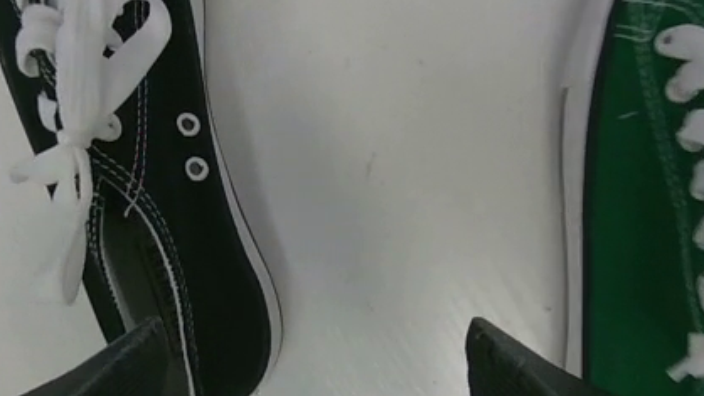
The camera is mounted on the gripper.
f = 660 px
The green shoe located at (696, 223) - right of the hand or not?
yes

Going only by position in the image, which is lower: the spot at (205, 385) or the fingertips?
the spot at (205, 385)

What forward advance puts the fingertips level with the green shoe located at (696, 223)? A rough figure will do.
0.05 m

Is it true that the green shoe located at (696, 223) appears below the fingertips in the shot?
no

